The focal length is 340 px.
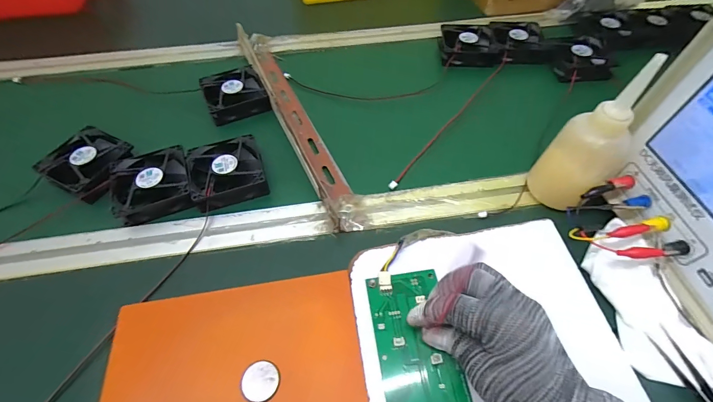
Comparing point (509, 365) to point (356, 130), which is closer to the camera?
point (509, 365)

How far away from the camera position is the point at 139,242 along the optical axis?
359mm

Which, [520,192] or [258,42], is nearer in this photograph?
[520,192]

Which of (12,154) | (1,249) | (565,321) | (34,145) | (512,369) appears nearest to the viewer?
(512,369)

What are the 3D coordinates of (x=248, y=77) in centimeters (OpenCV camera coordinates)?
(-15.4, -17.7, 48.7)

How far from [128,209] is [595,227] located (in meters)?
0.490

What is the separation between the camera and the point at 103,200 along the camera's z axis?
39.5 centimetres

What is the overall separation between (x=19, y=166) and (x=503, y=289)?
699 millimetres

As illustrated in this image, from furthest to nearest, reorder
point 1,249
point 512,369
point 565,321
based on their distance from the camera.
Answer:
point 1,249 → point 565,321 → point 512,369

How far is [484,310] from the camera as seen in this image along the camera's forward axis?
9.11 inches

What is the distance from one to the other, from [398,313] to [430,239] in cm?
8.1

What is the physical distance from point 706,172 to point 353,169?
0.365 meters

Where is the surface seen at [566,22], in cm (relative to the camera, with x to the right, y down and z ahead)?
(35.5, -30.2, 57.4)

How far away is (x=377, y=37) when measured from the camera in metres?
0.582

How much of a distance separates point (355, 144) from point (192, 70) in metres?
0.301

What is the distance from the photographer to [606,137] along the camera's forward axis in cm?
30.2

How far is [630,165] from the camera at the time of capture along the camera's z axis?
0.337 metres

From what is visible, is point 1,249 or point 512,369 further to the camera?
point 1,249

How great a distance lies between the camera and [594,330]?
0.291m

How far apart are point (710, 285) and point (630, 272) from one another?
0.052 meters

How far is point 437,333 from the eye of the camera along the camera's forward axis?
26.7cm

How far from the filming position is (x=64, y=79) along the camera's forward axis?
62.6 centimetres

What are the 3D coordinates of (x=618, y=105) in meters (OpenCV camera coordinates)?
(0.223, -0.082, 0.290)
